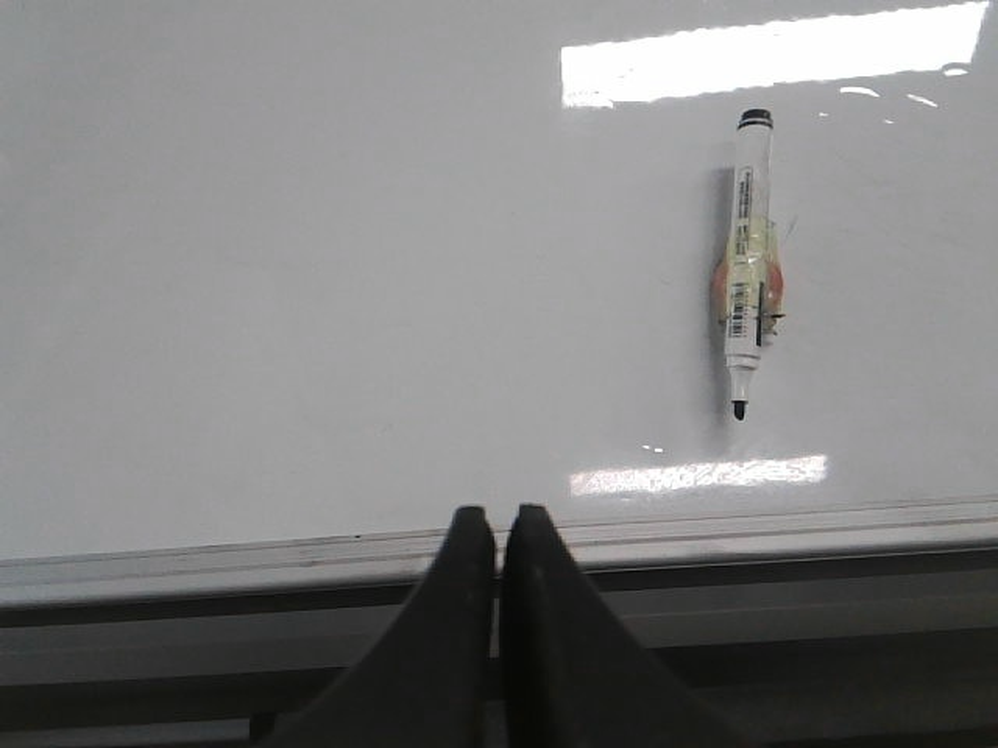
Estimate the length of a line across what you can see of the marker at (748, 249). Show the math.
Actual span: about 12.5 cm
Endpoints: (748, 111), (748, 387)
Span in pixels = 387 - 111 = 276 px
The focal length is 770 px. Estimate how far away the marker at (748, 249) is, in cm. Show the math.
Distance = focal length * actual span / span in pixels = 770 * 12.5 / 276 = 34.9 cm
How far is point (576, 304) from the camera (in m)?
0.35
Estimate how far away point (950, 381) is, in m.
0.34
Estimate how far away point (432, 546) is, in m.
0.32
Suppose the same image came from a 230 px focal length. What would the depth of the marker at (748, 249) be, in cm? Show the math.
Distance = focal length * actual span / span in pixels = 230 * 12.5 / 276 = 10.4 cm
